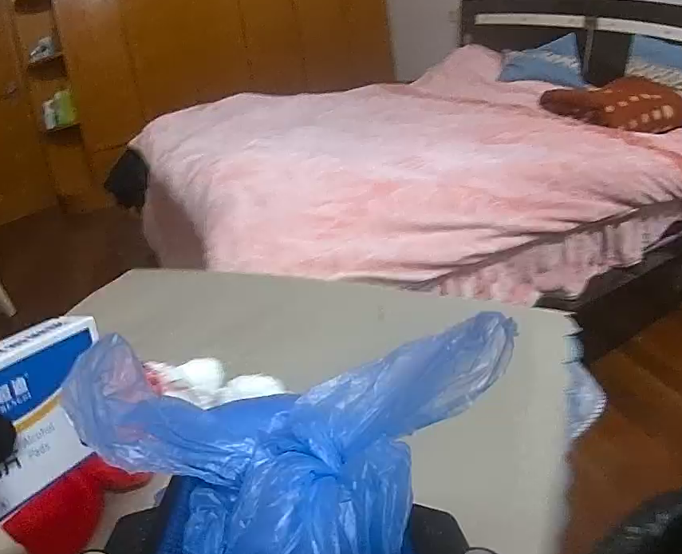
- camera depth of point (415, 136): 46 inches
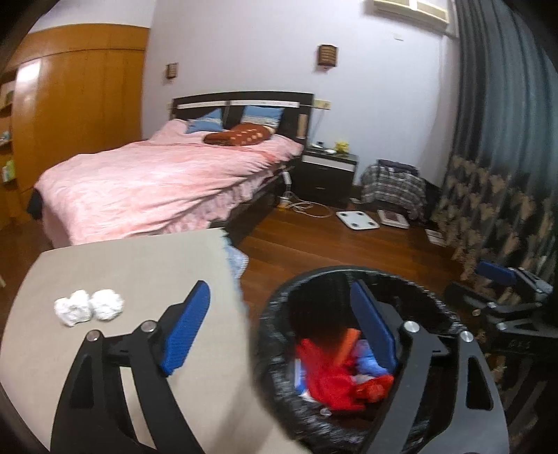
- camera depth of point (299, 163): 74 inches
